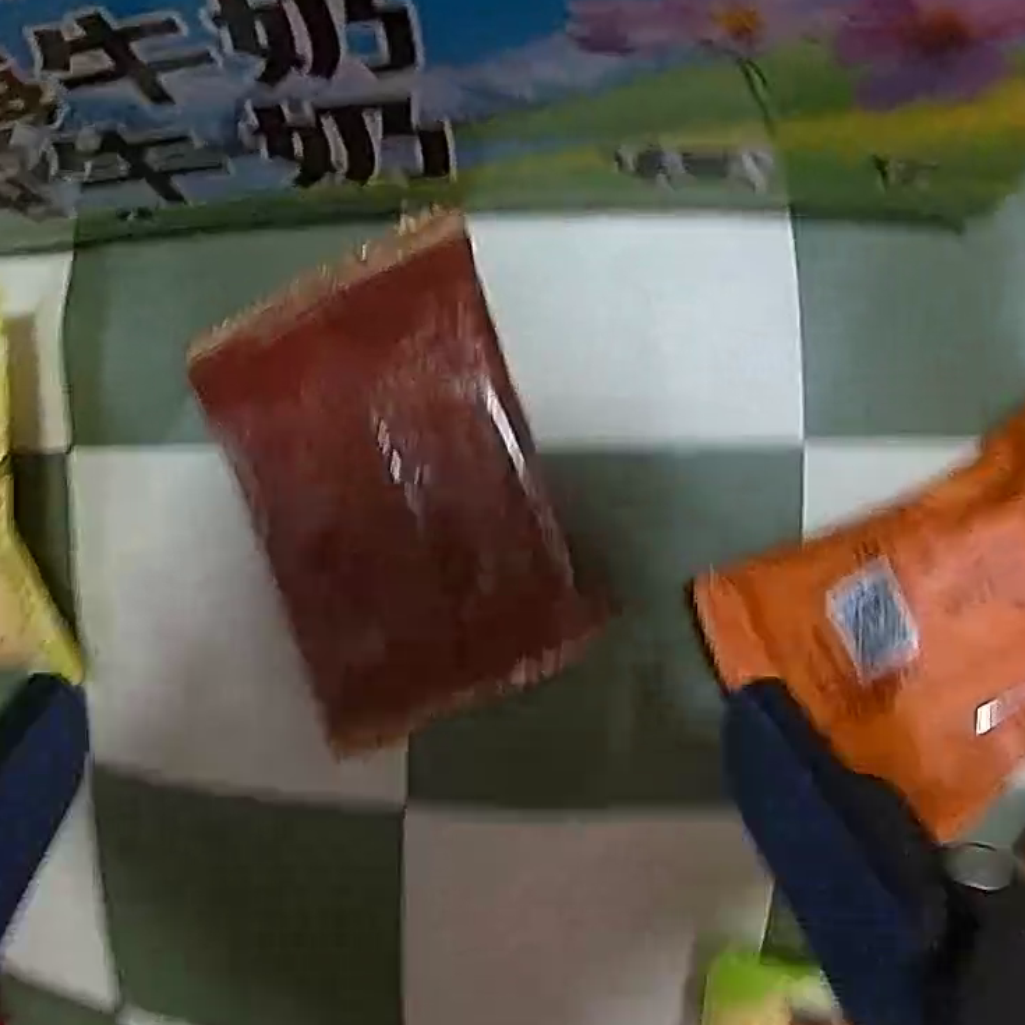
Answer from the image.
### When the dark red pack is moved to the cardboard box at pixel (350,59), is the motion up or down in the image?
up

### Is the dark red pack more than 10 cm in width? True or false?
false

